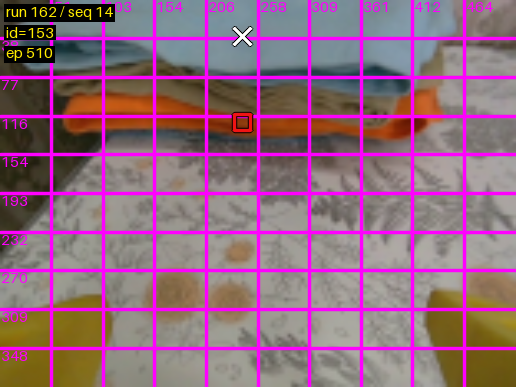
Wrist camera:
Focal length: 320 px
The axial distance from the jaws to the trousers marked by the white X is 20.5 centimeters.
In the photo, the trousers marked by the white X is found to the left of the gripper.
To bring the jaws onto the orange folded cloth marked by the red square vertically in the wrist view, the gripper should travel 0.6 centimeters up.
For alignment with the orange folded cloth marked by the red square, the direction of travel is left.
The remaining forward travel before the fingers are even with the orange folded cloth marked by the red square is 21.1 centimeters.
